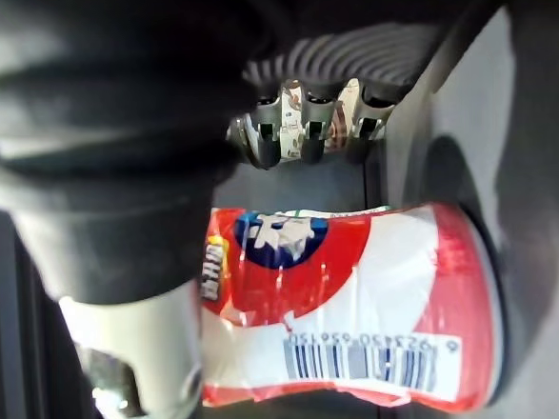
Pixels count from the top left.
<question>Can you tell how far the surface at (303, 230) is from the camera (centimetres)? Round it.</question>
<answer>~10 centimetres.</answer>
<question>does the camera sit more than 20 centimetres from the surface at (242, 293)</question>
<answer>No.</answer>
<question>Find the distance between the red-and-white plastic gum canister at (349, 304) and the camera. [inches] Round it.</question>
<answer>~3 inches.</answer>
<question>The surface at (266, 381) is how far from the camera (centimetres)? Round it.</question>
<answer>~9 centimetres.</answer>
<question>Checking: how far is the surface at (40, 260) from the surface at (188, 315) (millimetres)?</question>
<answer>~34 millimetres.</answer>
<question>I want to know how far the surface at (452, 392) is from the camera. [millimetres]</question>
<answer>~85 millimetres.</answer>
